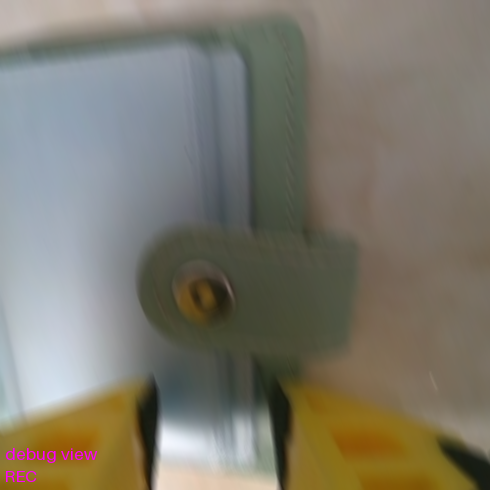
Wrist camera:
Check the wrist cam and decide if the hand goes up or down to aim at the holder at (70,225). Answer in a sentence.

From the wrist cam's viewpoint, getting the tool on the holder at (70,225) means going up.

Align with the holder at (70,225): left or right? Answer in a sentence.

The lateral correction needed for the holder at (70,225) is to the left.

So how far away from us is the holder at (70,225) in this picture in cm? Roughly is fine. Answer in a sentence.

The range from the camera to the holder at (70,225) is 9 centimeters.

